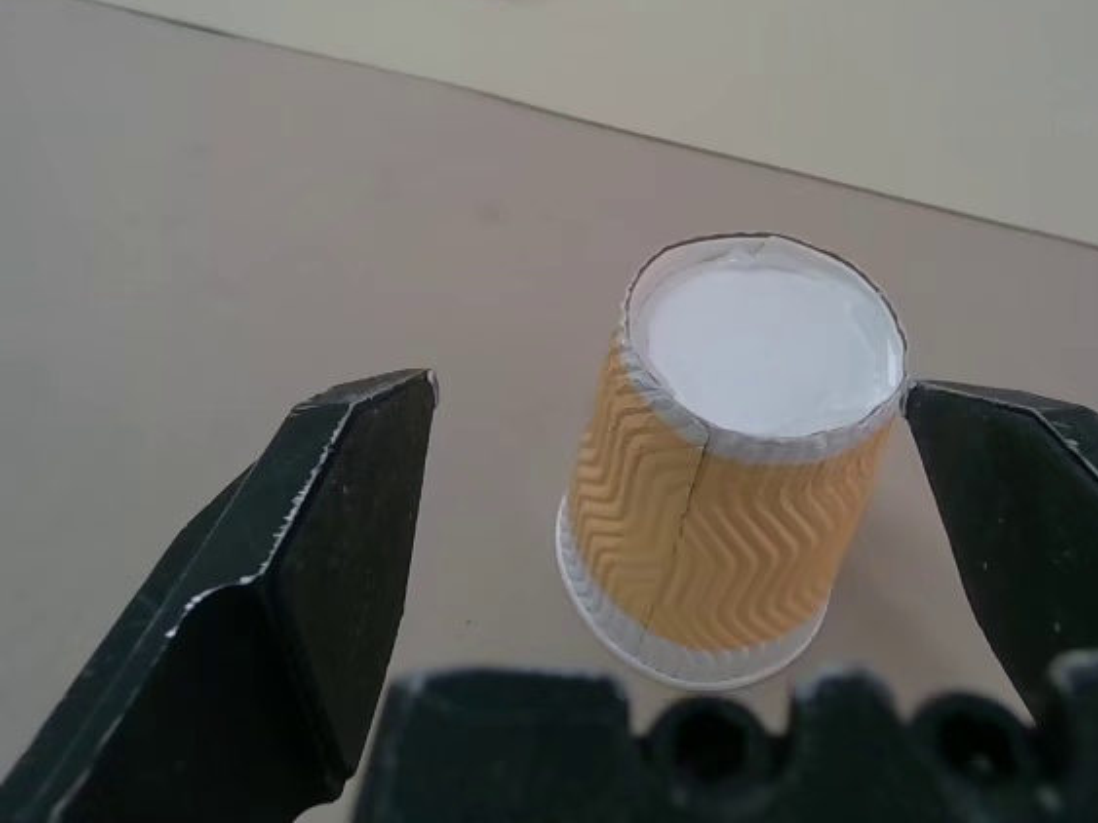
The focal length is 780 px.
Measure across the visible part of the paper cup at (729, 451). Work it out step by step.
Physical size ~ 9.9 cm
Opposite edges: (655, 675), (799, 243)
Size in the image = sqrt((799 - 655)**2 + (675 - 243)**2) = 455 px
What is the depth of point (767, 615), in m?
0.156
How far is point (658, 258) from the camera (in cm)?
15.2
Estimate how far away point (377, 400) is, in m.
0.080
